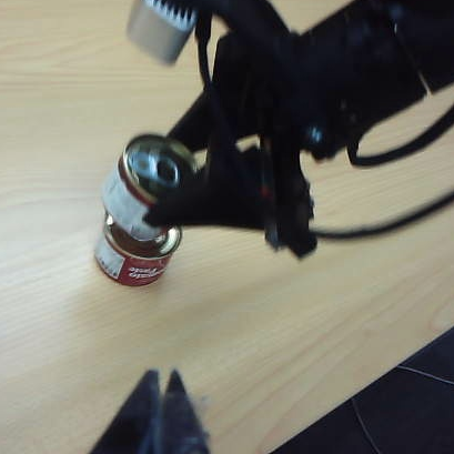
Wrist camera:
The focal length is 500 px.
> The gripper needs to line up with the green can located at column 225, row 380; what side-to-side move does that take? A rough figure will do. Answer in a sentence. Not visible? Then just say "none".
none
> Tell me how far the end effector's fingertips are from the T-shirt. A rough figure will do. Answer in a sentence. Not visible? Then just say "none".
none
